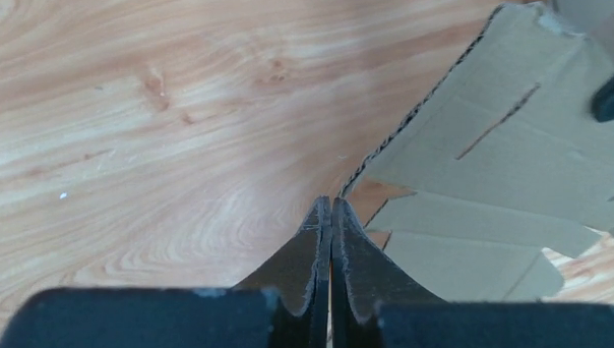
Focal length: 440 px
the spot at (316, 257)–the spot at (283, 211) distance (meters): 0.235
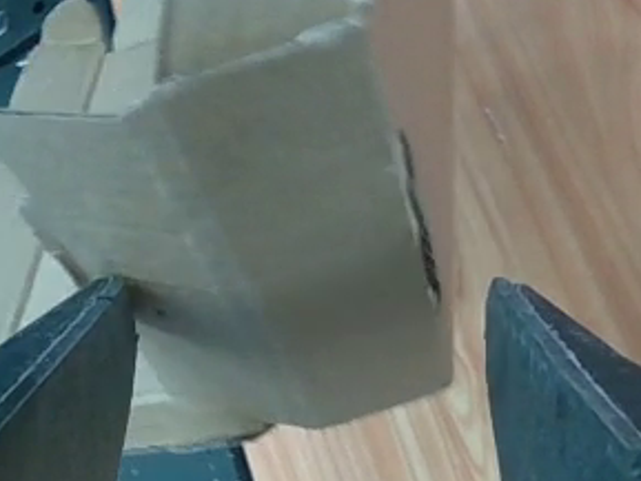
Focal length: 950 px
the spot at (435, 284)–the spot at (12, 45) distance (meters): 0.302
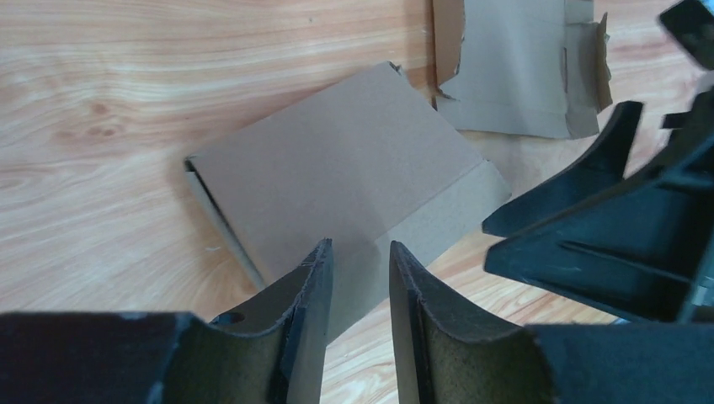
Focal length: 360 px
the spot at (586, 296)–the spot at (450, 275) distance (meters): 0.108
